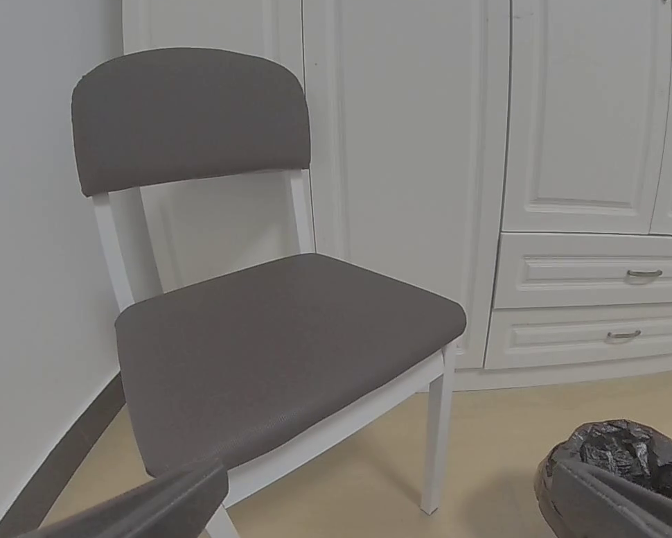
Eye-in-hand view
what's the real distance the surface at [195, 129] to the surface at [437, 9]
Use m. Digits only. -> 0.487
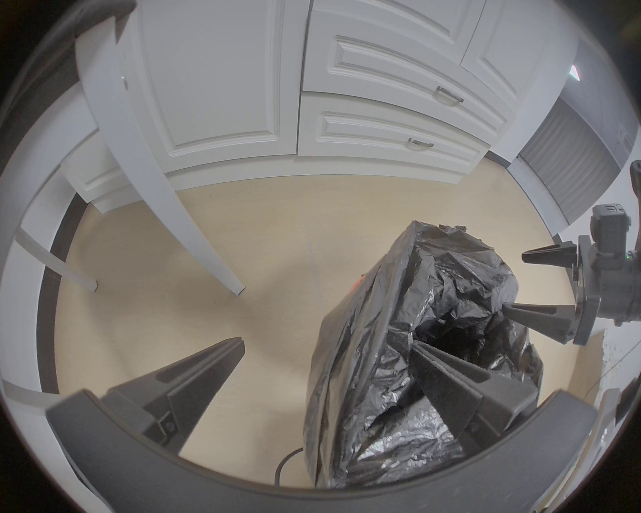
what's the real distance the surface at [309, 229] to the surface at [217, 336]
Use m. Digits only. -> 0.328
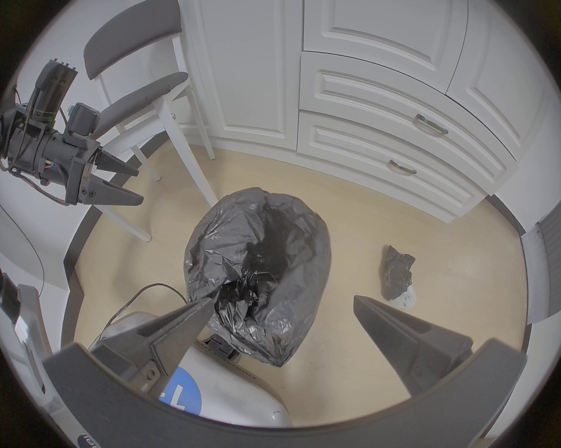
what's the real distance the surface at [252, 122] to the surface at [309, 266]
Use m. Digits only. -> 0.593
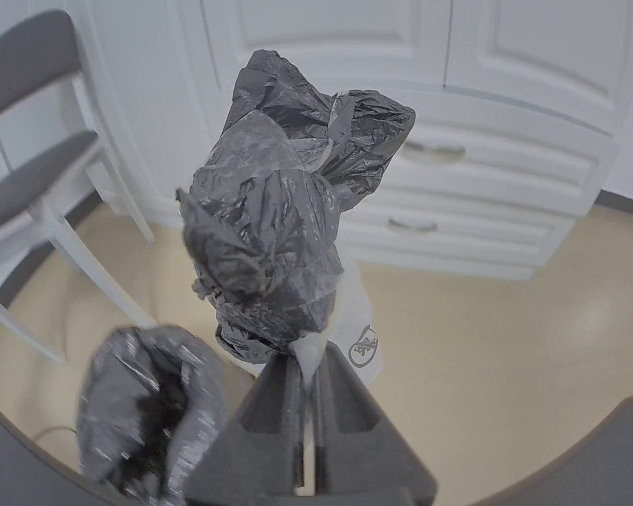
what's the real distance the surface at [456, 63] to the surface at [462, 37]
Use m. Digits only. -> 0.041
